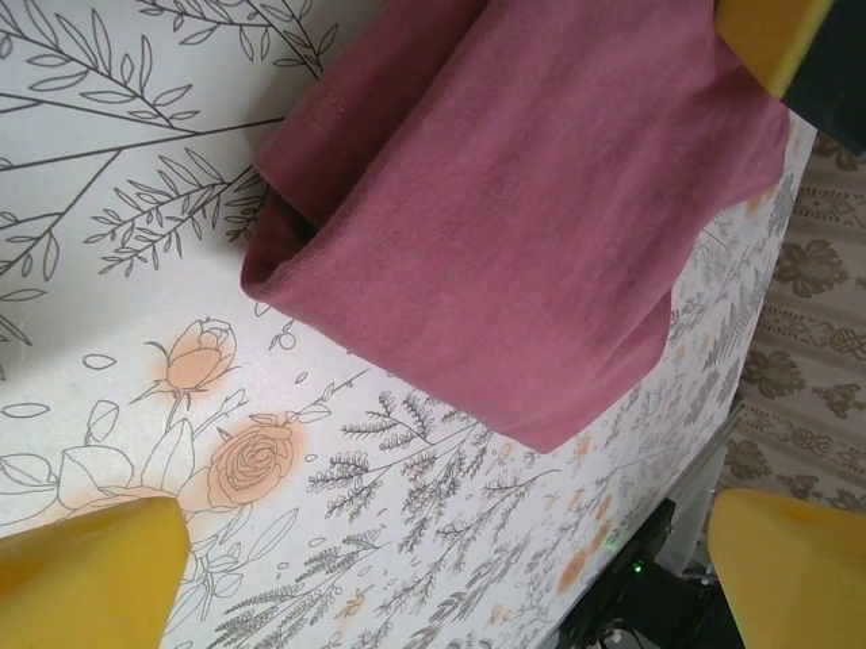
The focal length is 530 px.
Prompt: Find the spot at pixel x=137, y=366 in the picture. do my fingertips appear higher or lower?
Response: The fingertips are lower in the picture.

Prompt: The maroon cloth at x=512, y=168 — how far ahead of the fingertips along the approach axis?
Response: 7.1 centimeters along the approach axis.

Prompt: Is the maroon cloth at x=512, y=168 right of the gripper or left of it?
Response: It's right for the maroon cloth at x=512, y=168.

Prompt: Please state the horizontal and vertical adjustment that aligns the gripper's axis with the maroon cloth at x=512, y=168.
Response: Shift 1.7 centimeters to the right and 4.9 centimeters up.

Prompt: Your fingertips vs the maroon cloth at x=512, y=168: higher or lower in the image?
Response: The fingertips are lower in the image.

